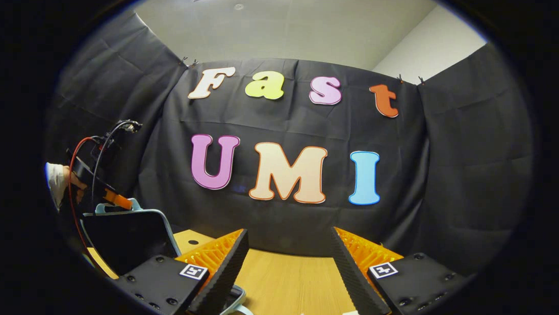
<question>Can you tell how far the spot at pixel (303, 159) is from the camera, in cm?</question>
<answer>80.1cm</answer>
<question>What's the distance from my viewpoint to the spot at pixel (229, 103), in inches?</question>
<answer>35.8in</answer>
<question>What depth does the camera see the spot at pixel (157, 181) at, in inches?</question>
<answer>31.9in</answer>
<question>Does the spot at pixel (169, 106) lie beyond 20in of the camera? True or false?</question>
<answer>True</answer>
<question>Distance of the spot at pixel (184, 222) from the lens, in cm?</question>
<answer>78.0cm</answer>
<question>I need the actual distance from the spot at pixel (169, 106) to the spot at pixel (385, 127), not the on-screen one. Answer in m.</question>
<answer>1.442m</answer>
